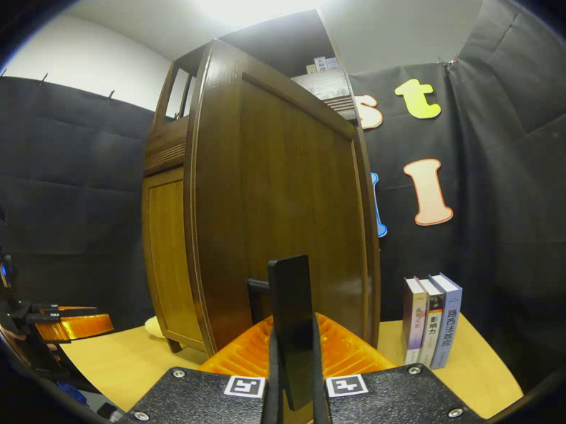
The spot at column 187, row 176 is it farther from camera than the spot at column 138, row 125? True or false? false
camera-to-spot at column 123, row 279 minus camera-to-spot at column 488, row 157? About 0.472 meters further away.
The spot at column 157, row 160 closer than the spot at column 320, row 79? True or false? false
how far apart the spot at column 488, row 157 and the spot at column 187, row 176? Roughly 0.901 meters.
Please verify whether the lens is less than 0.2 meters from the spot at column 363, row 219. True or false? false
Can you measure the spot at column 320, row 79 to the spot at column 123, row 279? ~1.376 meters
